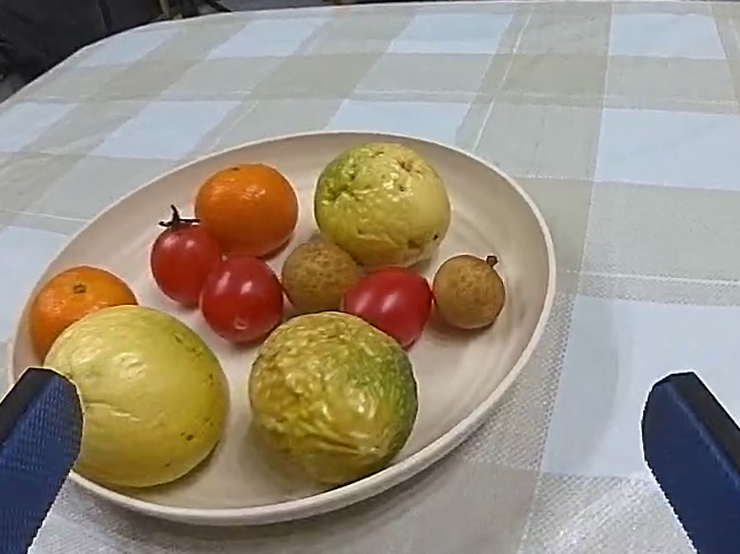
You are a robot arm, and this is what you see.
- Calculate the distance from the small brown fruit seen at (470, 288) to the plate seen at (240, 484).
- ~9.7 cm.
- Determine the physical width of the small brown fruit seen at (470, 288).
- ~2.4 cm.
